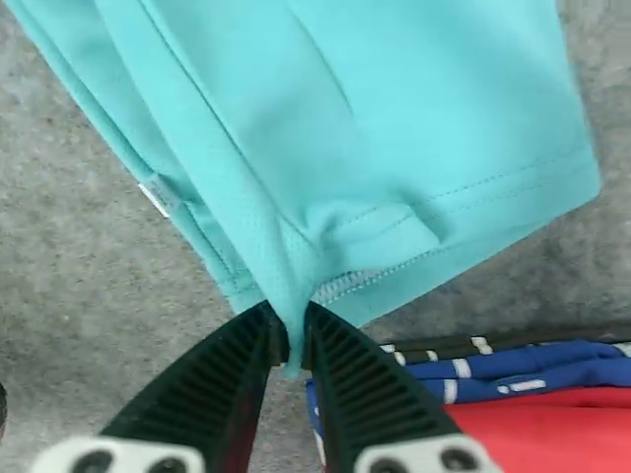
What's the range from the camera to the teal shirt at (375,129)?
About 0.156 meters from the camera.
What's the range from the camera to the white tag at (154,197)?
That's 0.155 meters.
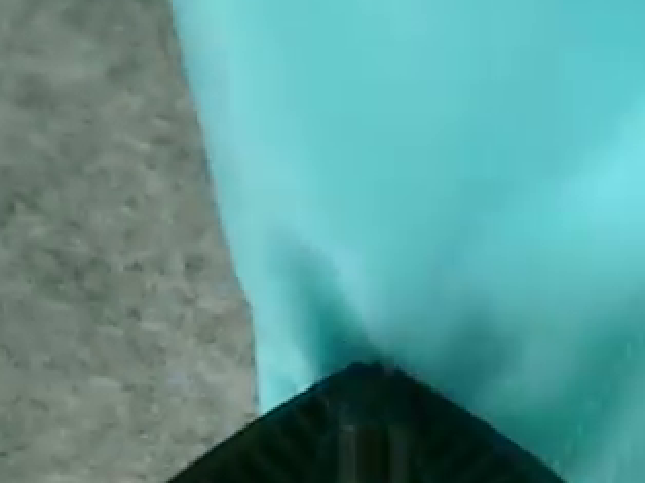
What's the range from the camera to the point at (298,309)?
About 0.123 meters from the camera.
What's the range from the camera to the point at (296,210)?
That's 0.113 meters.
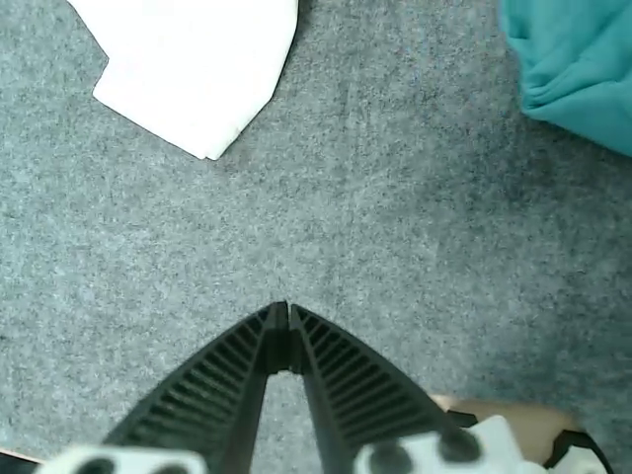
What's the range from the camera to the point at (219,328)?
About 0.257 meters from the camera.
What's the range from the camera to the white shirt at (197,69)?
That's 0.238 meters.
